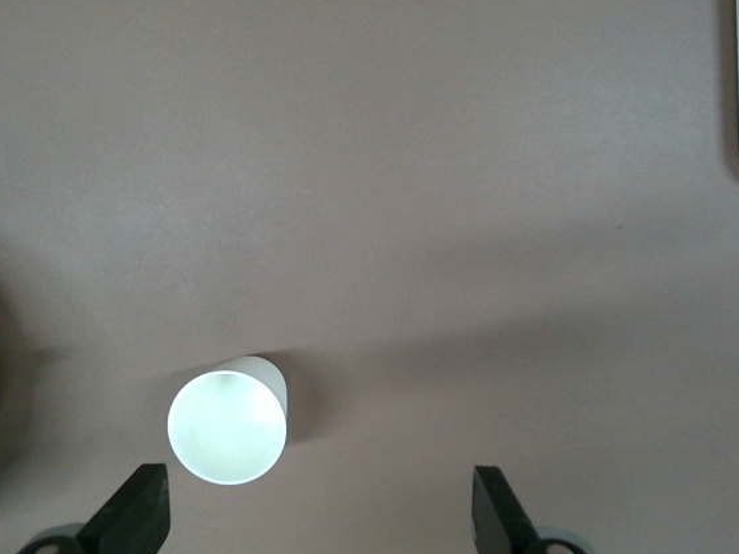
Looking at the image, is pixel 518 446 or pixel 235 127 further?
pixel 518 446

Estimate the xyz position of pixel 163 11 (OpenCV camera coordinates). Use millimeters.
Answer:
(-152, -195, 380)

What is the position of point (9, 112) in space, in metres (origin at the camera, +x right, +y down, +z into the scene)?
(-0.271, -0.124, 0.382)

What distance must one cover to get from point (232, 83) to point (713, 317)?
0.416 meters

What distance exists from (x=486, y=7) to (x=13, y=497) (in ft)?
1.770

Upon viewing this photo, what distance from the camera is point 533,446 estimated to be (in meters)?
0.420

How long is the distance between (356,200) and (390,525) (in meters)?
0.268

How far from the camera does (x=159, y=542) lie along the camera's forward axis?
5.50 inches

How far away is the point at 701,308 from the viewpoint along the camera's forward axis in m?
0.415

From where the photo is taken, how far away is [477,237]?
1.323 feet

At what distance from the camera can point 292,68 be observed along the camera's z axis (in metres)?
0.387

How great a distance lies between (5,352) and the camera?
0.397m

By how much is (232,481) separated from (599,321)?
302 millimetres

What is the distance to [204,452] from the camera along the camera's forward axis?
0.348m

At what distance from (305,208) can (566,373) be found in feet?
0.804

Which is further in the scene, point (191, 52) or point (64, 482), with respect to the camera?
point (64, 482)

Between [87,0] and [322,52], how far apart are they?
176 mm

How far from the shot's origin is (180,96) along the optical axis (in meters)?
0.386

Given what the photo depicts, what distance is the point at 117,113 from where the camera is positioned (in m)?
0.385

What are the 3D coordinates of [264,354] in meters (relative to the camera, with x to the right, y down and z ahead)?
(-0.084, 0.062, 0.406)

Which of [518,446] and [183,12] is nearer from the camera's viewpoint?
[183,12]
